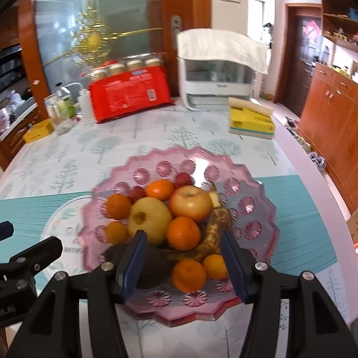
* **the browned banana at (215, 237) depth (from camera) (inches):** 8.2
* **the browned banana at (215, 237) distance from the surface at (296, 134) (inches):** 89.0
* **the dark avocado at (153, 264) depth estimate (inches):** 6.3
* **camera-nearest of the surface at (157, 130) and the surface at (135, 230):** surface at (135, 230)
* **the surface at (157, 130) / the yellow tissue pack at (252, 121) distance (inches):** 10.7
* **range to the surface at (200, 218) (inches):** 9.0
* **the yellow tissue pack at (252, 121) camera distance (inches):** 16.3
